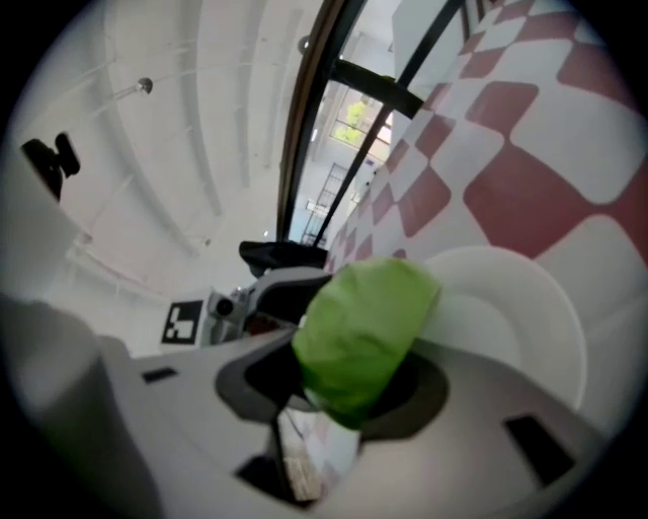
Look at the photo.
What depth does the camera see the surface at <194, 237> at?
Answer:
3.099 metres
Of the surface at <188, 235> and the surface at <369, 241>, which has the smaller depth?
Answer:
the surface at <369, 241>
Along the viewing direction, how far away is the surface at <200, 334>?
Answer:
0.113 metres
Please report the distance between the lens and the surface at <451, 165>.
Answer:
0.118 metres
